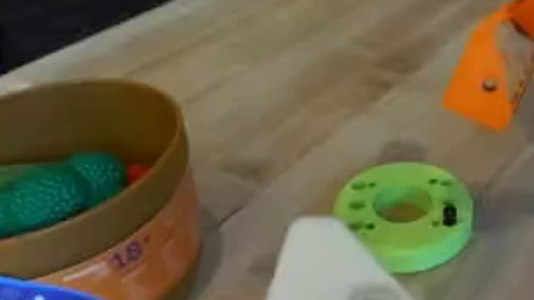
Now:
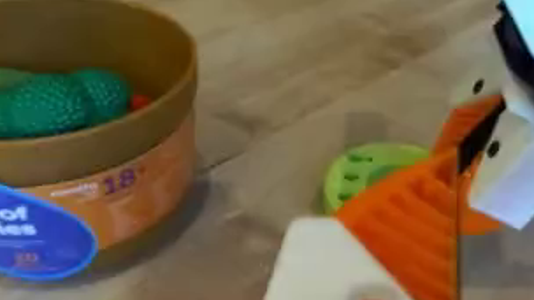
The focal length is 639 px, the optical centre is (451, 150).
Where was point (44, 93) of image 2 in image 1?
[41, 185]
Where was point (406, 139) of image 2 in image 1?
[406, 158]
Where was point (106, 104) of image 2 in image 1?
[101, 184]
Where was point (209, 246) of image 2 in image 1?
[230, 299]
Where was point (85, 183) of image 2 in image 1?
[93, 263]
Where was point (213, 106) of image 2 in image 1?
[219, 160]
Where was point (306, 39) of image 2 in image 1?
[299, 77]
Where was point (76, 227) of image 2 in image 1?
out of view
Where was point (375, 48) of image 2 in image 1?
[367, 73]
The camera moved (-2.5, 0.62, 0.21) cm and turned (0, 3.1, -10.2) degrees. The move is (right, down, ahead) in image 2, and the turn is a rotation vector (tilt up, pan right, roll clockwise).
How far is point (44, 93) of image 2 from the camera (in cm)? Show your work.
Match in image 1: (41, 185)
Lens distortion: small
Without the rotation = (41, 185) rotated by (0, -3.1, 10.2) degrees = (-9, 107)
Shift in x = -9 - 44 = -53 px
Pixels from centre = -9 - 451 = -460 px
Depth = (focal length · move right - pixels from centre · move ahead) / shift = (639 · (-2.5) - (-460) · 0.21) / (-53) = (-1597.5 - (-96.6)) / (-53) = -1500.9 / (-53) = 28.3 cm
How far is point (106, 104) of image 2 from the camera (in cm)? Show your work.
Match in image 1: (101, 184)
Lens distortion: small
Without the rotation = (101, 184) rotated by (0, -3.1, 10.2) degrees = (54, 117)
Shift in x = 54 - 106 = -52 px
Pixels from centre = 54 - 451 = -397 px
Depth = (focal length · move right - pixels from centre · move ahead) / shift = (639 · (-2.5) - (-397) · 0.21) / (-52) = (-1597.5 - (-83.37)) / (-52) = -1514.13 / (-52) = 29.1 cm
